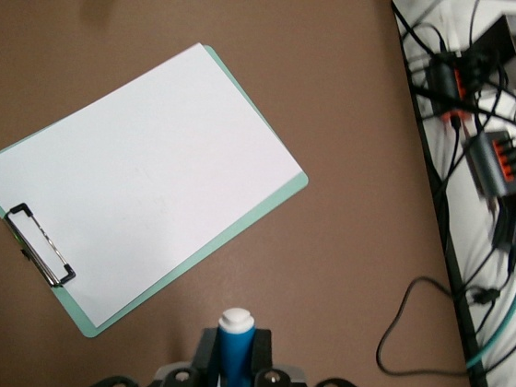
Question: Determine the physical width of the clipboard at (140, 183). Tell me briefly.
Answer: I'd say 0.221 m.

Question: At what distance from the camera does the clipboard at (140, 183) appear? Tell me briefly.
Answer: Around 0.405 m.

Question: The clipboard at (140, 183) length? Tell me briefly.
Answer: It measures roughly 0.310 m.

